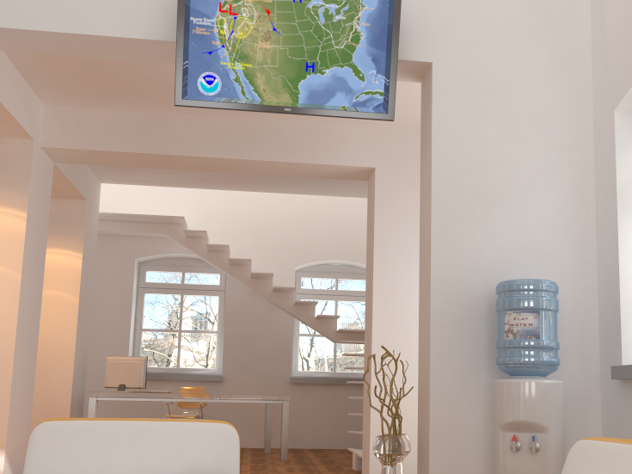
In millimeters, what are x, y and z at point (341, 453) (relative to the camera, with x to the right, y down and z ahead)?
(341, 2871, 9981)

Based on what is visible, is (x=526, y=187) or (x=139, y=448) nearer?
(x=139, y=448)

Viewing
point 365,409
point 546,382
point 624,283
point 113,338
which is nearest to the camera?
point 546,382

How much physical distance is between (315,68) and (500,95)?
4.16ft

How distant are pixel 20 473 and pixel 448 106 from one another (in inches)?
198

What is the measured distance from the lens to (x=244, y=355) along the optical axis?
35.9 feet

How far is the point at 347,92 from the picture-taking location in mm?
4914

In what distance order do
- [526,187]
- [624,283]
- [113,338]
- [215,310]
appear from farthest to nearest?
[215,310] > [113,338] > [526,187] > [624,283]

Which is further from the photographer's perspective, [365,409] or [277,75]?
[365,409]

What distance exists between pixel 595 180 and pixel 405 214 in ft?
8.54

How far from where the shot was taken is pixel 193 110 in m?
7.32

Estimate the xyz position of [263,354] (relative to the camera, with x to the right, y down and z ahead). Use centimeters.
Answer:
(-75, 170, 1096)

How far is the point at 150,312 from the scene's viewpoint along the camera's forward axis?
1303 cm

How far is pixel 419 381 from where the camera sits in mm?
5000

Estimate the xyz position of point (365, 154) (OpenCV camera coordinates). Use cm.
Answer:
(49, -81, 752)

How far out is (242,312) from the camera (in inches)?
435

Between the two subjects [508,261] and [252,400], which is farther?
[252,400]

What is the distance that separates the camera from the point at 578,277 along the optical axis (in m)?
4.90

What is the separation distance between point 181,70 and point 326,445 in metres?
7.24

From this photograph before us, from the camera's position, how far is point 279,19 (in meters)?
4.86

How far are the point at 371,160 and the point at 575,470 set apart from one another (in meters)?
5.06

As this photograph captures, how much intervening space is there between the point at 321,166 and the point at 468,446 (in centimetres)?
364

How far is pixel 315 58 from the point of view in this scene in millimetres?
4887
